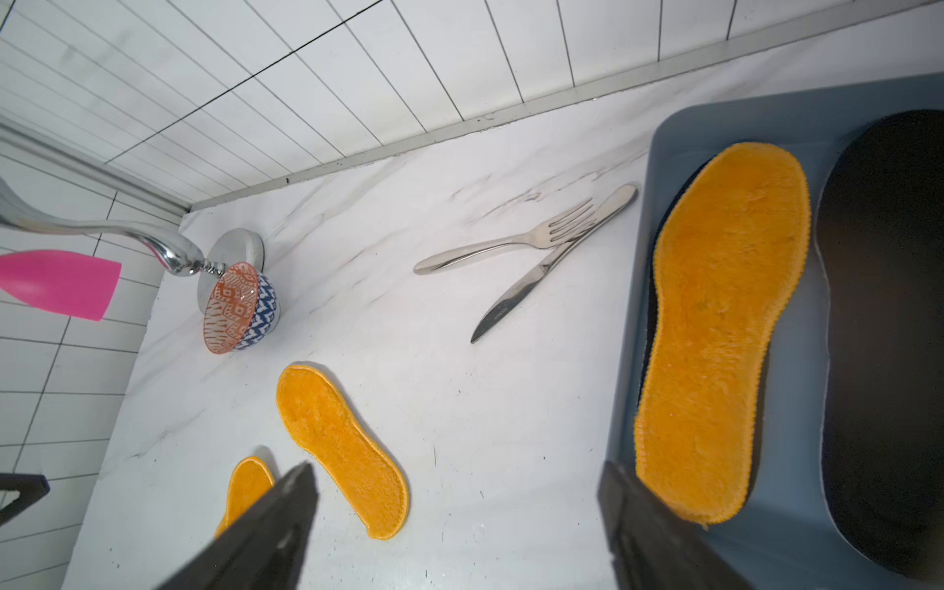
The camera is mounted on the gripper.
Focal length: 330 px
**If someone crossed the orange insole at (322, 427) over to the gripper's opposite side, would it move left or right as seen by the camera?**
right

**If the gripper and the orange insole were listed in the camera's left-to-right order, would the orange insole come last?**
no

